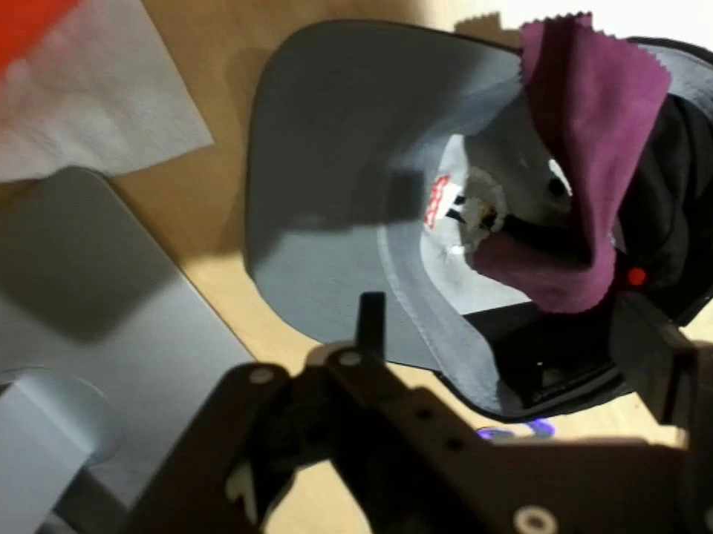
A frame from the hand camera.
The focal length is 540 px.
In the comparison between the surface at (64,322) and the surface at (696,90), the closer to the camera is the surface at (696,90).
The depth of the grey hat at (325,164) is 27.8 cm.
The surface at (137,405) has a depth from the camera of 36.7 cm.
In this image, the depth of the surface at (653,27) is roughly 25.0 cm.
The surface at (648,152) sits 25.6 cm from the camera.
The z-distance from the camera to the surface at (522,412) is 28.4 cm.
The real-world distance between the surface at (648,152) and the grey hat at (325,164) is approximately 16.0 cm.
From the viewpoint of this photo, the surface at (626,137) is 19.5 cm away.
